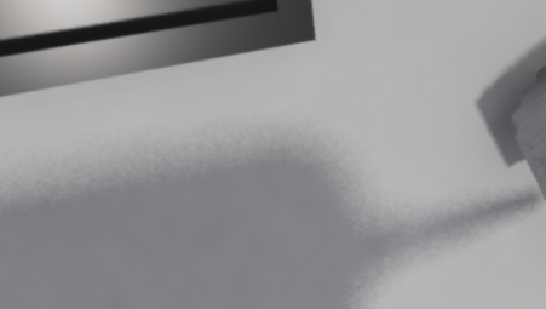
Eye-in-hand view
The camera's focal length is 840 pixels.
The distance between the lens and the point at (x=424, y=41) is 0.17 m.
The estimated depth of the point at (x=98, y=96) from the camera is 0.16 m.
Relative to the camera, the point at (x=398, y=137) sits at a depth of 0.18 m.
